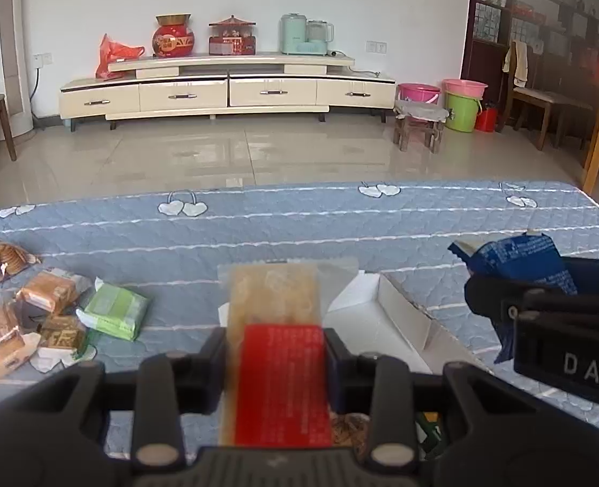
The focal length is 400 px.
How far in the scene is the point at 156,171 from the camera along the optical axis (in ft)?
5.840

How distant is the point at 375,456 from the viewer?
2.41 inches

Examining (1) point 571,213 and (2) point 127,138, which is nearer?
(1) point 571,213

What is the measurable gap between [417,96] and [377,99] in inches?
10.45

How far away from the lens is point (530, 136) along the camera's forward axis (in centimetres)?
267.9

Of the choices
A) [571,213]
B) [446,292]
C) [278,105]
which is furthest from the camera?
[278,105]

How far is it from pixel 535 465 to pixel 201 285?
351 millimetres

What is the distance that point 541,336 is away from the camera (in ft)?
0.390

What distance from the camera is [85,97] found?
209.7 cm

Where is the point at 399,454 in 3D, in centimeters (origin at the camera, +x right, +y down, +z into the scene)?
(1.8, 3.6, 6.1)

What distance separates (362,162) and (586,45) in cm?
265.5

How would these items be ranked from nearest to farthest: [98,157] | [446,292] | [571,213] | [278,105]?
[446,292]
[571,213]
[98,157]
[278,105]

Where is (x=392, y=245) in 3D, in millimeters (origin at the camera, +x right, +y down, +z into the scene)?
(107, 2, 453)

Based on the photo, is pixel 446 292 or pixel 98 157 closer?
pixel 446 292

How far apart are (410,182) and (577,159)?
2.659 metres

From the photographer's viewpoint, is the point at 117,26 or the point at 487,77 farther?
the point at 487,77

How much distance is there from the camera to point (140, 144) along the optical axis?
205.6 cm

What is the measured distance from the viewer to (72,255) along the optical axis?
0.397 m

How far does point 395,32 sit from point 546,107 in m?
1.181

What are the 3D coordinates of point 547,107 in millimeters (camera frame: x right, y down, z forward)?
(1742, -938, 2294)

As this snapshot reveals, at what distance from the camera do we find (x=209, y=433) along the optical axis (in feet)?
0.798

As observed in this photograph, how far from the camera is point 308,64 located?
7.550 ft

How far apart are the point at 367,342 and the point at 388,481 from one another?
10.92 inches
